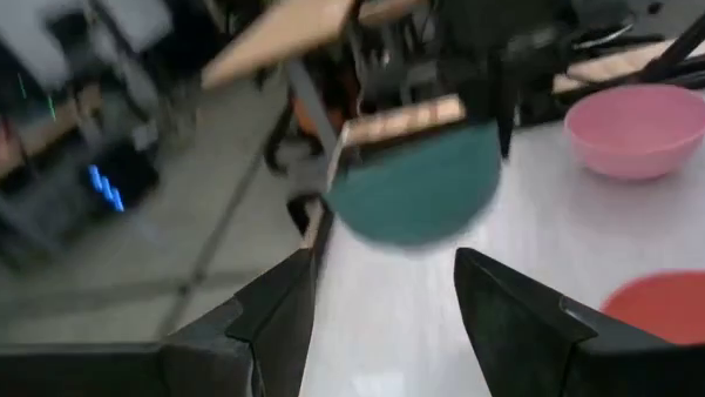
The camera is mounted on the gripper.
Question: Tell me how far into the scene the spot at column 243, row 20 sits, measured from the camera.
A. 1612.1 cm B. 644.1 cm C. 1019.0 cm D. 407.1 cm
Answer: D

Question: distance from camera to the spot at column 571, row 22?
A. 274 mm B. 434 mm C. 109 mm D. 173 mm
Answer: A

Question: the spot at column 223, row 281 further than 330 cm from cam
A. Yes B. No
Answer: B

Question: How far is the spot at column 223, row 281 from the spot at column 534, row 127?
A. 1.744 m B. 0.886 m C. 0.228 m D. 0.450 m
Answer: A

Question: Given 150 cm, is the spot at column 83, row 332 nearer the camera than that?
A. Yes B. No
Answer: B

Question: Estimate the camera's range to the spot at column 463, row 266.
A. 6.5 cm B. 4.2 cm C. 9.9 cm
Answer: C

